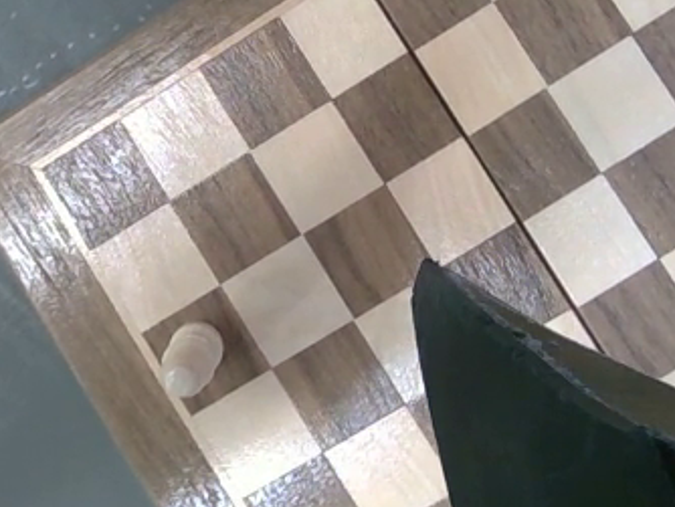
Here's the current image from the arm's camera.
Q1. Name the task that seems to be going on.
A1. Handling chess pieces

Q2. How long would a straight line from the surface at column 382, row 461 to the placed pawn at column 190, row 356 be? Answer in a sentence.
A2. That's roughly 74 mm.

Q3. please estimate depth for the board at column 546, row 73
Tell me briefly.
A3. Approximately 247 mm.

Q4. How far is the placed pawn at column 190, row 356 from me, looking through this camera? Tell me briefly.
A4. Roughly 219 mm.

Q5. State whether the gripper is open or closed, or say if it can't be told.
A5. Can't tell from this view

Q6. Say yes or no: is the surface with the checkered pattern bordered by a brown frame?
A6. Yes

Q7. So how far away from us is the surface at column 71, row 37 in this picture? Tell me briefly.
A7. About 262 mm from the camera.

